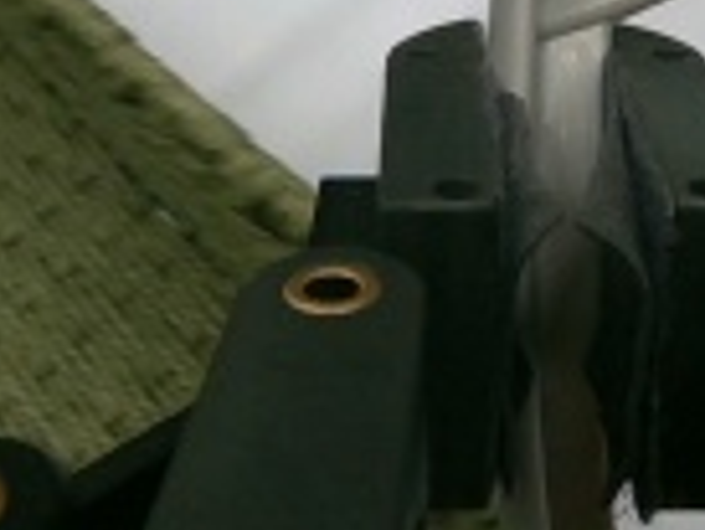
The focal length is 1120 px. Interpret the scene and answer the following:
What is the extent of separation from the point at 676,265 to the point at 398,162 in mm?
23

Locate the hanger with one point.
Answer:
(558, 12)

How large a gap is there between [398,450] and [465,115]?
38 mm

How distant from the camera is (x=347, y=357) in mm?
71

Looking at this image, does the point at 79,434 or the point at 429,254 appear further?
the point at 79,434

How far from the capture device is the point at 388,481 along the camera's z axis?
0.203 ft

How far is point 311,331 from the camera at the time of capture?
0.073m

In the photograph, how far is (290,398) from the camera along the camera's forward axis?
0.068 meters

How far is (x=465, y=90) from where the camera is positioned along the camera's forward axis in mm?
98

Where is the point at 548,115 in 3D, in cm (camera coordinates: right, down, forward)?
(1.8, -1.4, 10.2)

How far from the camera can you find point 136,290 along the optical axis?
290mm

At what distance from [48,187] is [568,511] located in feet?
0.821

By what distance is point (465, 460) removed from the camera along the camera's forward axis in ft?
0.292

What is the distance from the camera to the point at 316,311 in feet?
0.247

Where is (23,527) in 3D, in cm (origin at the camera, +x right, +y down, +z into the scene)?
(-1.8, 1.4, 6.4)

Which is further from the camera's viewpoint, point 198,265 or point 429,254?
point 198,265
